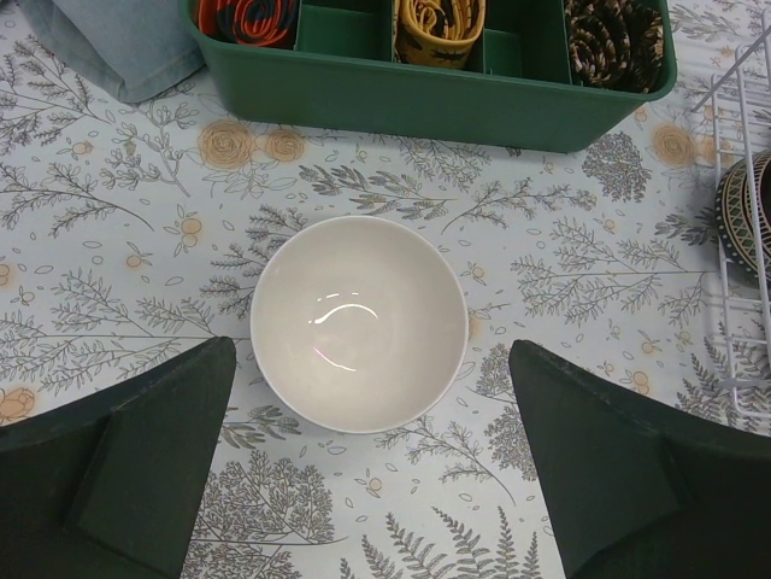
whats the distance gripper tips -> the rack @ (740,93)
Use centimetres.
40.9

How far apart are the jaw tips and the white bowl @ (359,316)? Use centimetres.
16.7

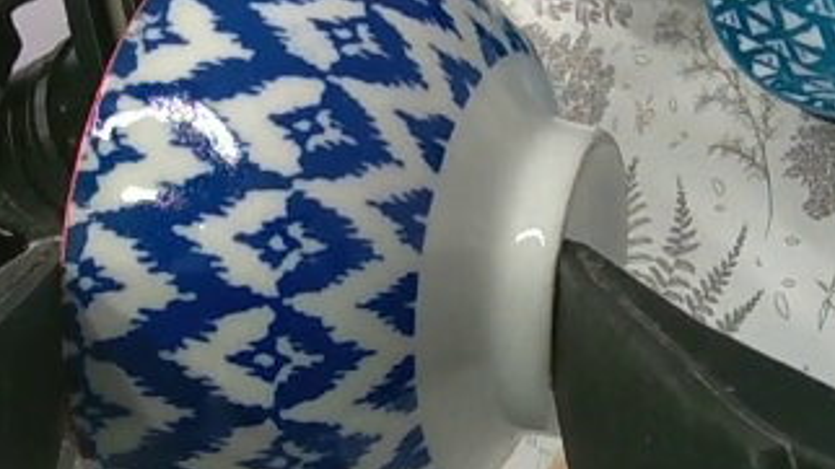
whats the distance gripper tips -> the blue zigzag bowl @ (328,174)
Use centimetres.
2.5

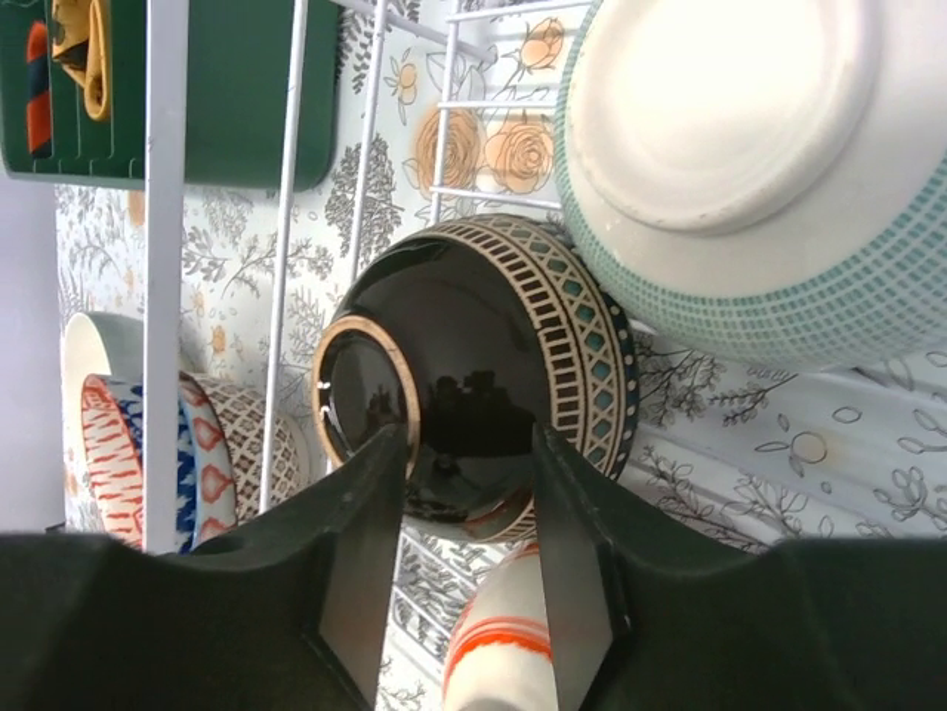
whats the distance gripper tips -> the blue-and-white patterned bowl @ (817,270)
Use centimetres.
8.6

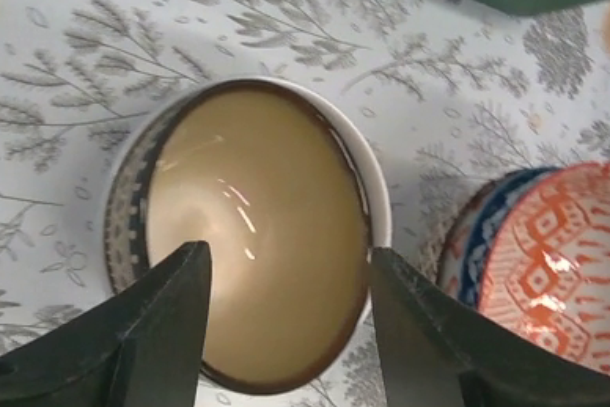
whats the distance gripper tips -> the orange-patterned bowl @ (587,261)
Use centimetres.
22.2

